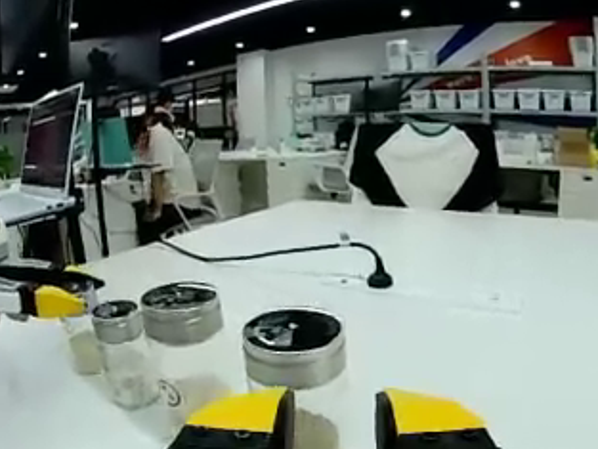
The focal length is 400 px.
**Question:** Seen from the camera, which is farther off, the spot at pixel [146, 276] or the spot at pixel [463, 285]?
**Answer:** The spot at pixel [146, 276]

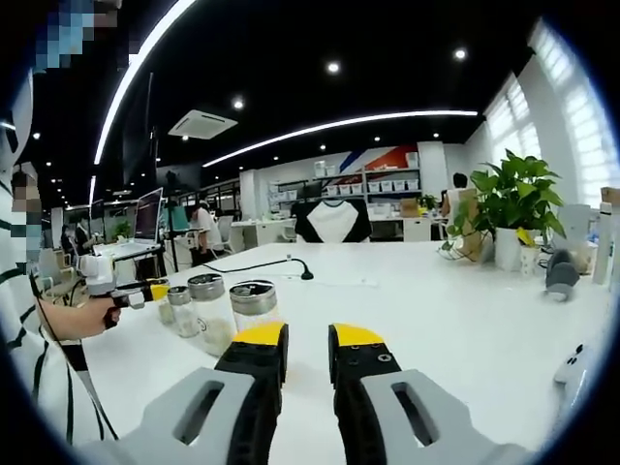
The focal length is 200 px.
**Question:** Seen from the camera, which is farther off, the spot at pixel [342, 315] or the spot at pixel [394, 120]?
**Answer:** The spot at pixel [394, 120]

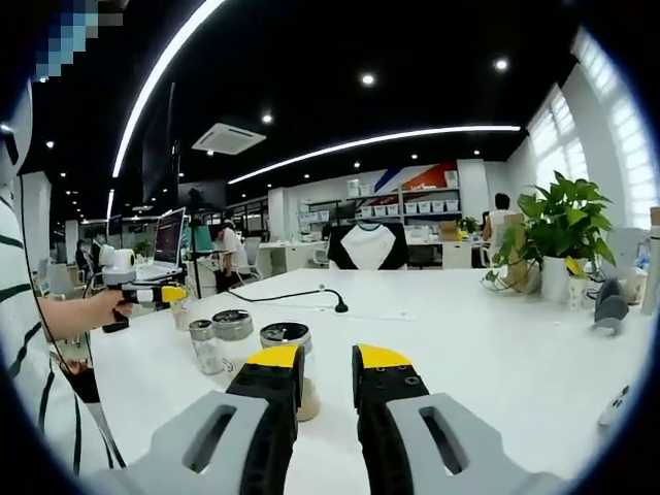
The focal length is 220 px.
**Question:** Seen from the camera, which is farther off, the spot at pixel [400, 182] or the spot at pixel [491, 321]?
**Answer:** The spot at pixel [400, 182]

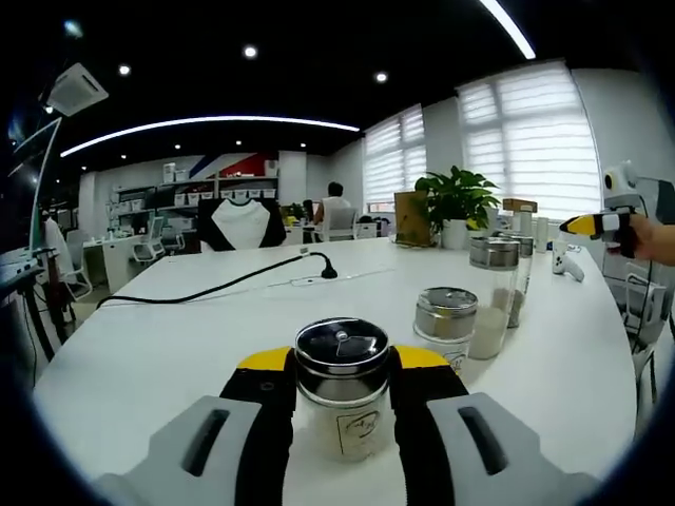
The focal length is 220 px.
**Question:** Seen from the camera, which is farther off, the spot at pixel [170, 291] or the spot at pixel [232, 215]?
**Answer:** The spot at pixel [232, 215]

